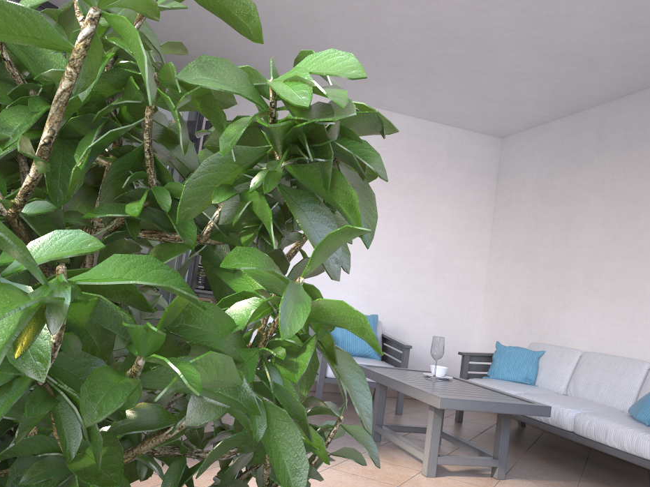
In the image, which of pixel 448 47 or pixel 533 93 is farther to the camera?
pixel 533 93

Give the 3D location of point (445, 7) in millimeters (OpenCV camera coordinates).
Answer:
(790, -1555, 4050)

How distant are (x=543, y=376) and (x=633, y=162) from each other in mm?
1887

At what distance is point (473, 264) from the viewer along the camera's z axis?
6617 millimetres

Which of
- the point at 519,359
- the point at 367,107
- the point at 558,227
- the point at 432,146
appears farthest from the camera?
the point at 432,146

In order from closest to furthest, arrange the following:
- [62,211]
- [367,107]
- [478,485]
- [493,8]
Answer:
[367,107] → [62,211] → [478,485] → [493,8]

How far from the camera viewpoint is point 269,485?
1.31 ft

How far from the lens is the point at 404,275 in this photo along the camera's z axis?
20.9 feet

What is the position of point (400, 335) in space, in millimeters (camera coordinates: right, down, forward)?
(771, 937, 6314)

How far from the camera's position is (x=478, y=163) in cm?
669

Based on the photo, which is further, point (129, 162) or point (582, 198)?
point (582, 198)

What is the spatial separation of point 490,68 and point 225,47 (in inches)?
87.1

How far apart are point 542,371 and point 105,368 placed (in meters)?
5.37

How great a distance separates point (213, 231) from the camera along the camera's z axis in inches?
13.9

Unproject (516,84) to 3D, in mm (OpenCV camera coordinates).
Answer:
(1619, -1345, 5203)

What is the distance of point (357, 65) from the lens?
28 cm

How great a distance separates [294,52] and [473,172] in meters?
2.52

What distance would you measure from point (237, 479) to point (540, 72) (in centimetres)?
500

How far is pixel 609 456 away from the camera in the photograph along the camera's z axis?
4.67 meters

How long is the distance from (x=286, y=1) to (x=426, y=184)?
2779 millimetres

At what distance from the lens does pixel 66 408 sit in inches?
9.6

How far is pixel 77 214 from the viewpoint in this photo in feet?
1.16

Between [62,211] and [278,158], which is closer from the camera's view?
[278,158]
